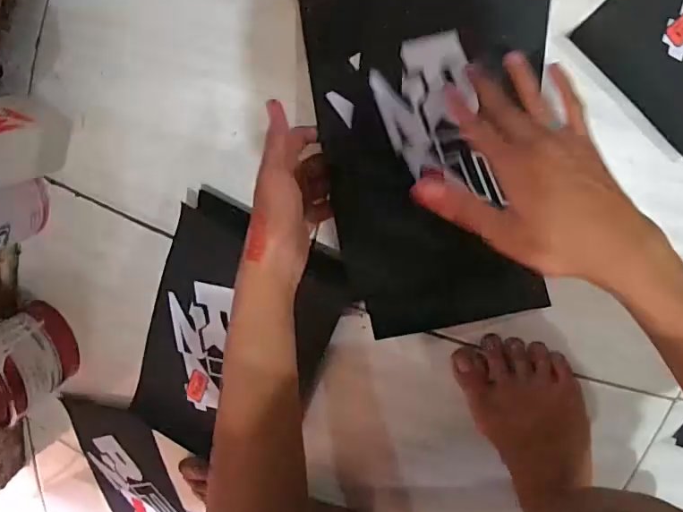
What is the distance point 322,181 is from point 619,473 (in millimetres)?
435

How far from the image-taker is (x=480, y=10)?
16.35 inches

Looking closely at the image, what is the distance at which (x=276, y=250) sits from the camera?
1.299ft

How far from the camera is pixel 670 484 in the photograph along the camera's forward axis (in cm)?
49.4

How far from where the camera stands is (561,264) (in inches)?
12.55

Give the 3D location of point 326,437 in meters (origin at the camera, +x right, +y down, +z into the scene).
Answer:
(-0.022, 0.193, 0.568)

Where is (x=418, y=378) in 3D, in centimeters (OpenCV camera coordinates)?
(7.3, 12.1, 53.2)

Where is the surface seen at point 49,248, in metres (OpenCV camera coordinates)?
(-0.359, 0.001, 0.603)

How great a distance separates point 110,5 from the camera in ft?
1.656

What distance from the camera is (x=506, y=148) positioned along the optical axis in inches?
13.53

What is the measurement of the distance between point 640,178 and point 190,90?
425mm

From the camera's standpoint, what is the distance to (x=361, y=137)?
1.525 ft

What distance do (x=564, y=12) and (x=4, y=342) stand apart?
670 mm

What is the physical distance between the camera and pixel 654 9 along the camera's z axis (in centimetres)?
37.6

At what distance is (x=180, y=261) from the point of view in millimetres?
543

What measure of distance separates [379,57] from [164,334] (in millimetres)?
365
